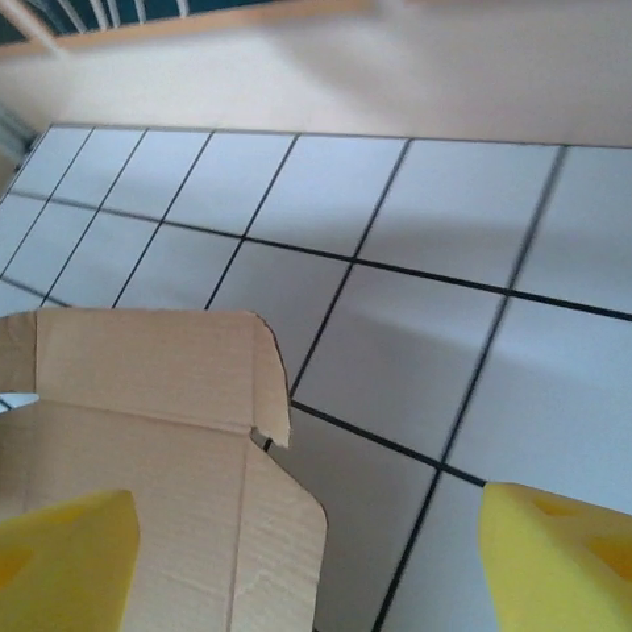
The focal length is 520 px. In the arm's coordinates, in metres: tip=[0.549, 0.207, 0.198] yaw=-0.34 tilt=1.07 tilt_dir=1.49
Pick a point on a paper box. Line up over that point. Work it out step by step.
Paper box: pixel (154, 398)
Going straight down, the gripper lands at: (478, 584)
Gap right in the image ≈ -0.113 m
Gap up in the image ≈ 0.076 m
Image right, in the arm's axes = (cos(yaw), sin(yaw)) = (cos(-0.34), sin(-0.34)) = (0.943, -0.333)
Image up, in the arm's axes = (-sin(yaw), cos(yaw)) = (0.333, 0.943)
Move = gap right · image right + gap up · image up = -0.113 · (0.943, -0.333) + 0.076 · (0.333, 0.943) = (-0.081, 0.109) m
New position = tip + move = (0.549, 0.207) + (-0.081, 0.109) = (0.468, 0.316) m
Length of the move = √((-0.081)² + 0.109²) = 0.136 m
Lined up before moving (within 0.02 m)? 0.136 ≥ 0.02, so no
